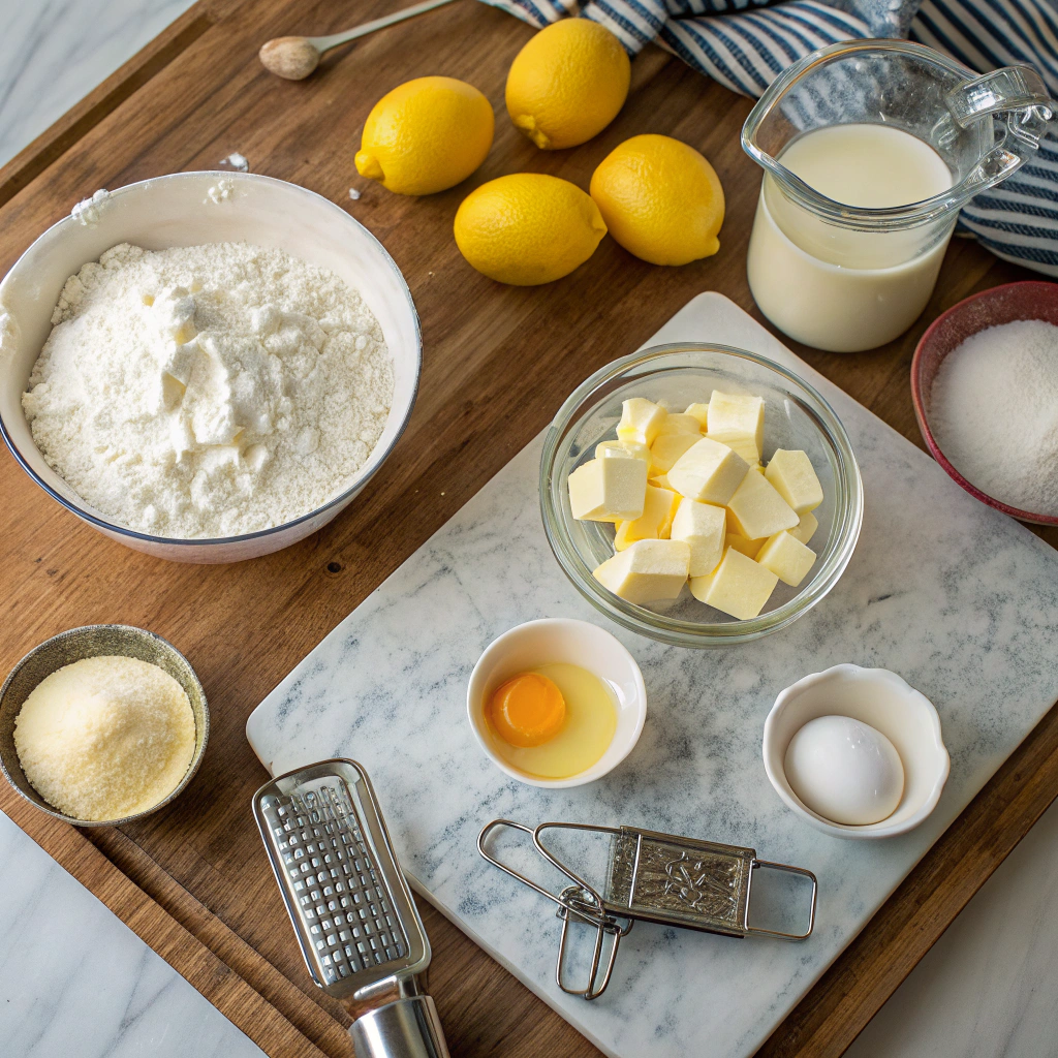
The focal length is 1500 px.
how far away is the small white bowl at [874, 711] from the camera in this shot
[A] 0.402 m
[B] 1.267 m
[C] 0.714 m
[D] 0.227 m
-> C
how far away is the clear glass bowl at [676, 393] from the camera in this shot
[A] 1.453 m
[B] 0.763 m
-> B
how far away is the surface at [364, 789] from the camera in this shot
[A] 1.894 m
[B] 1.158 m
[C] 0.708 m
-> C
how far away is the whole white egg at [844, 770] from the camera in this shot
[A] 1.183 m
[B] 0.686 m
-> B
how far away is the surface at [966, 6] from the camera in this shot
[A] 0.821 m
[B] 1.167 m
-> A
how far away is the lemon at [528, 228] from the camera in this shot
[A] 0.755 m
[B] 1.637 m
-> A
